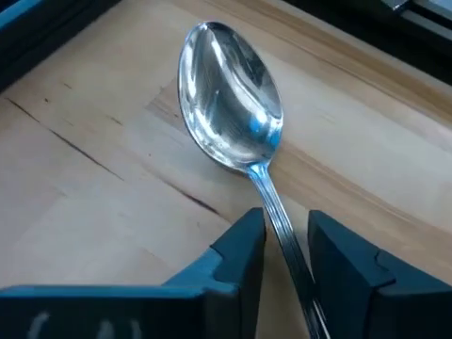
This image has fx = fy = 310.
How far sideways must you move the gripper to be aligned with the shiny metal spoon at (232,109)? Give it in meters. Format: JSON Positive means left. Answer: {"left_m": 0.021}
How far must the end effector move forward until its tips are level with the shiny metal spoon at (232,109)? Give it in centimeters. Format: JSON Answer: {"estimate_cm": 1.6}
